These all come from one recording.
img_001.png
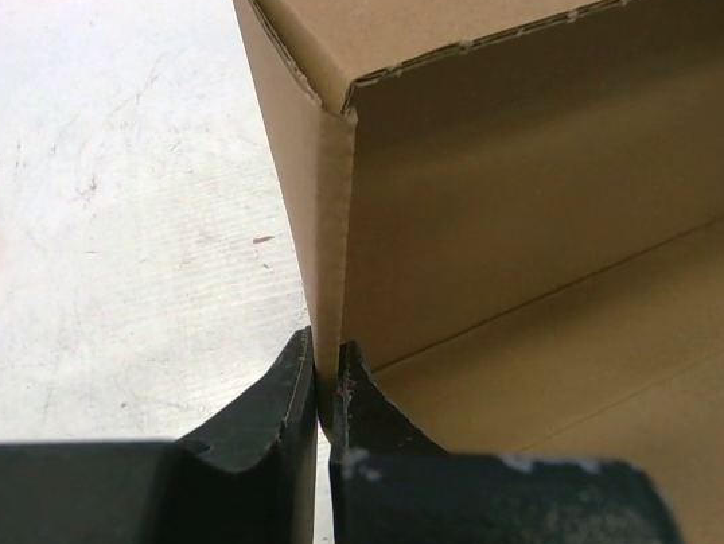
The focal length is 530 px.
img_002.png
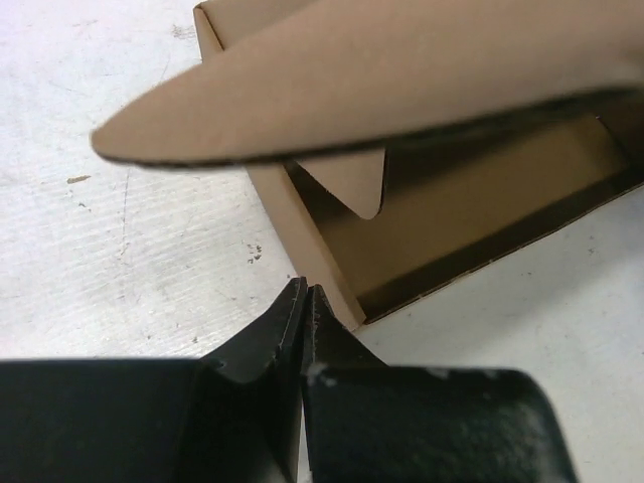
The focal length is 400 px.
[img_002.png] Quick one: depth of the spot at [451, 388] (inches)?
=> 1.3 inches
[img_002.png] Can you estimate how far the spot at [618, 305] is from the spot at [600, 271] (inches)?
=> 0.9 inches
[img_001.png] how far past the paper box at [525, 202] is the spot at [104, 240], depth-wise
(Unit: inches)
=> 5.3 inches
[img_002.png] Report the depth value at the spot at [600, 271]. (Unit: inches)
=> 9.7 inches
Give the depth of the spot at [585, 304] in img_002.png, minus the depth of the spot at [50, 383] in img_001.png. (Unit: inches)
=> -2.6 inches
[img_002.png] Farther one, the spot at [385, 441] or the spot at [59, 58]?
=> the spot at [59, 58]
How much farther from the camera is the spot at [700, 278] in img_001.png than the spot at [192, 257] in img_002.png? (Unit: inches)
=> 1.7 inches
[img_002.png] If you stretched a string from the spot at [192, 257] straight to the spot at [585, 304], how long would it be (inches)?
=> 9.2 inches
